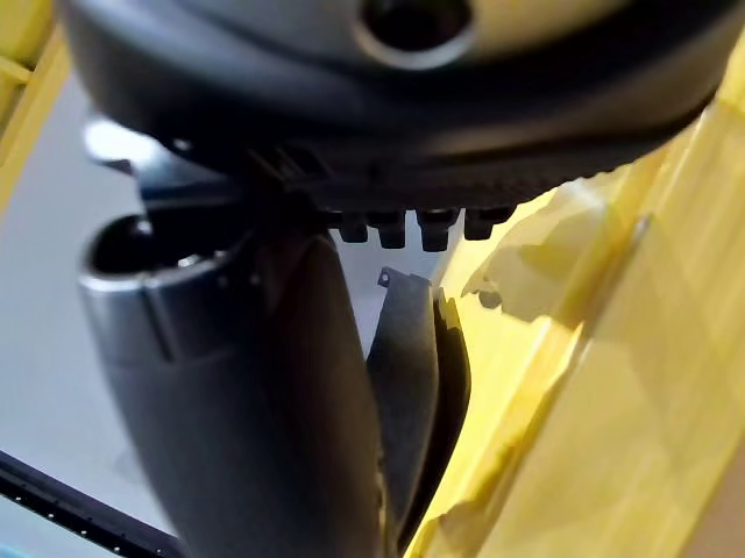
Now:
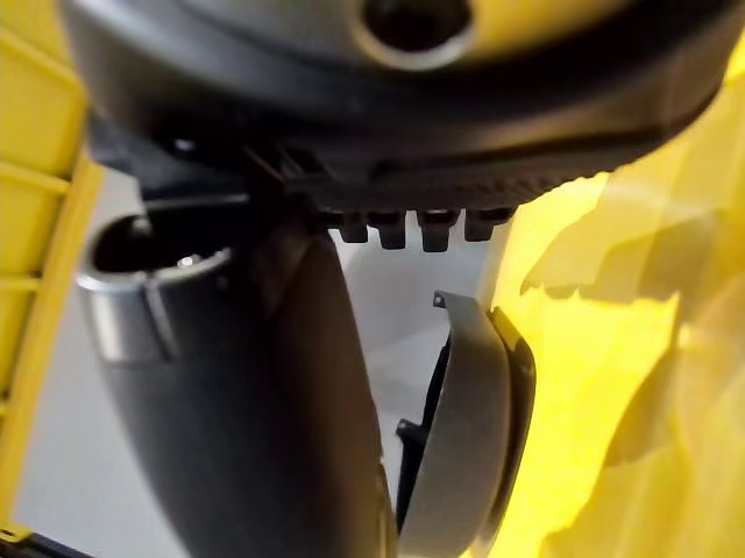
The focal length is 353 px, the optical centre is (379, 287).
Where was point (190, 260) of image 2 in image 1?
on the gripper
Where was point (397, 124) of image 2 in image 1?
on the gripper
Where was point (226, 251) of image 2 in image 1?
on the gripper
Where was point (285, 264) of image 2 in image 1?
on the gripper
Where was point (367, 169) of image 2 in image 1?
on the gripper
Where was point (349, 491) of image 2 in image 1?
on the gripper
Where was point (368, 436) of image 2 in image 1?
on the gripper
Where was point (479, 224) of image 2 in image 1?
on the gripper
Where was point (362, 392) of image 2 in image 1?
on the gripper
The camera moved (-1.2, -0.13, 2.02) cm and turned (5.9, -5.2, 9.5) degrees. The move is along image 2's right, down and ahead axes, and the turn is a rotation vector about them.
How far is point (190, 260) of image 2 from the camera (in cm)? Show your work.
Same point in image 1: it moves with the camera, so can't triangulate
Estimated depth ≈ 5.3 cm
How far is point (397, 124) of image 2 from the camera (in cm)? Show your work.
Same point in image 1: it moves with the camera, so can't triangulate
Estimated depth ≈ 5.4 cm
